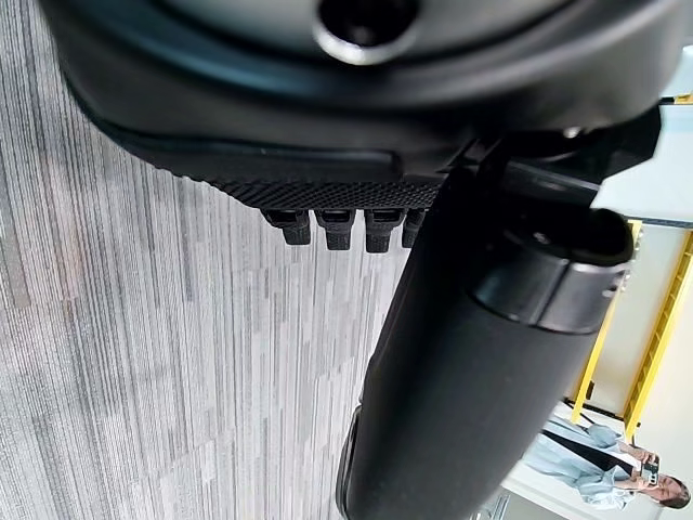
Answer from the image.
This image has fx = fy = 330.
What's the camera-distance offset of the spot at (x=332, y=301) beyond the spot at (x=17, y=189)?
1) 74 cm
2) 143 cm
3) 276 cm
1)
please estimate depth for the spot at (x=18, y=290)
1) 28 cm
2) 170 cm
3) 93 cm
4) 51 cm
4)
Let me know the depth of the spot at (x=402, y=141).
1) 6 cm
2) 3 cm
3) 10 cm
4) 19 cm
1)
